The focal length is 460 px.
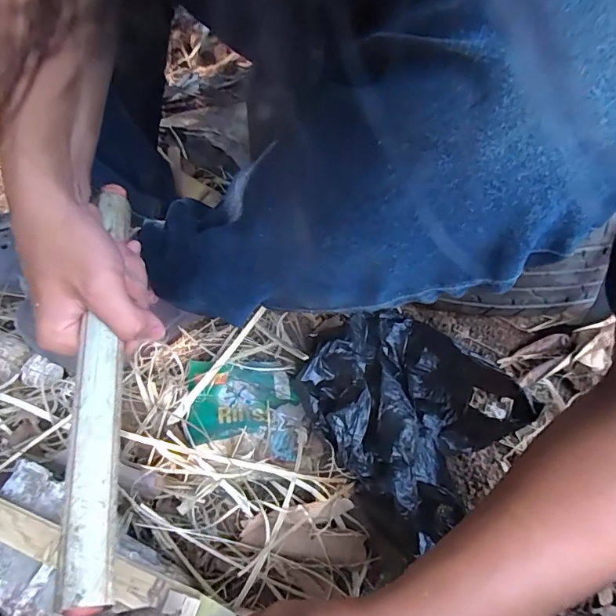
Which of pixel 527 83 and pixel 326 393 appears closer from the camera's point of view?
pixel 527 83

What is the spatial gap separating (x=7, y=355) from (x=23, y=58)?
0.284m

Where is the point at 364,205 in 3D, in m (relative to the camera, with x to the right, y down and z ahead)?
(0.023, -0.043, 0.201)

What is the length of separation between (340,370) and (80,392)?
241 millimetres

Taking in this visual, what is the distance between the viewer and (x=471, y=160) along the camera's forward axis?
0.173m

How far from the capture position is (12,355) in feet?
1.431

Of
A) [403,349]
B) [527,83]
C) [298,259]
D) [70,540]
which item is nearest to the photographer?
[527,83]

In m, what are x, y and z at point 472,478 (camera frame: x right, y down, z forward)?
(0.147, 0.155, 0.416)

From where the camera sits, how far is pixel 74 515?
0.195 metres

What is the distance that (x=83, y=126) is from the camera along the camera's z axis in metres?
0.294

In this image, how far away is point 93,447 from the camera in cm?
21.4

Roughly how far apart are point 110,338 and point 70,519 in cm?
9.7

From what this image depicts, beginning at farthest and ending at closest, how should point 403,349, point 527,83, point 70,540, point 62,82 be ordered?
point 403,349 > point 62,82 > point 70,540 > point 527,83

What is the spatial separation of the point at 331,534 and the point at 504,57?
12.92 inches

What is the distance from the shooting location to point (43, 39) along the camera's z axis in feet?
0.959

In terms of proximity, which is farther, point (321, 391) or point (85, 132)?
point (321, 391)

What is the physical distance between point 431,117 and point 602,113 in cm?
5.3

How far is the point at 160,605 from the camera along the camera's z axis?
0.264 m

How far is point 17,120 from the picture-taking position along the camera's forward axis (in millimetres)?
275

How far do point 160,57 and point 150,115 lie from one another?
69mm

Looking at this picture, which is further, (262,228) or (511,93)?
(262,228)

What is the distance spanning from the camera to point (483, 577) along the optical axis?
0.786ft

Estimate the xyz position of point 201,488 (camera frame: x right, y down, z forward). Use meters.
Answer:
(-0.089, 0.149, 0.360)
